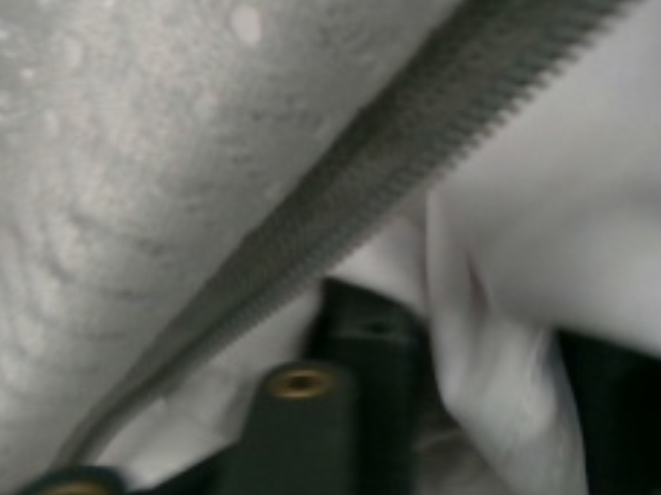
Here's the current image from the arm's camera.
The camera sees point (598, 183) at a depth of 3.3 in.
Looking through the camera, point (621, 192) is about 3.2 in away.
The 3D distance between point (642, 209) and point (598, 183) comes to 0.3 in.
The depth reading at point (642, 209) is 3.2 in.
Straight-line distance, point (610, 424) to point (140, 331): 2.8 in.
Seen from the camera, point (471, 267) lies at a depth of 3.5 in.
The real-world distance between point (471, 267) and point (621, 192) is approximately 0.9 in.
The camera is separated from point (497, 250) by 3.4 in.
